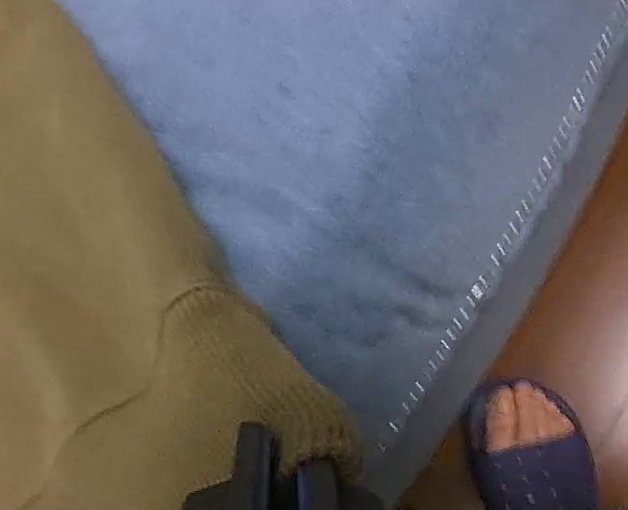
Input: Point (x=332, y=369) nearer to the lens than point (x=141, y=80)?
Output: Yep
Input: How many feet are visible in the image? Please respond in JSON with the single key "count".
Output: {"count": 1}
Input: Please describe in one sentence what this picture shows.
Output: A black gripper is positioned at the ribbed edge of an olive-brown knitted garment lying on a blue-grey fabric surface with pale stitching along its border, while a foot in a dark open-toed slipper is visible on a brown floor.
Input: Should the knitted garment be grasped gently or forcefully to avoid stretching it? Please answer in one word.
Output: Gently
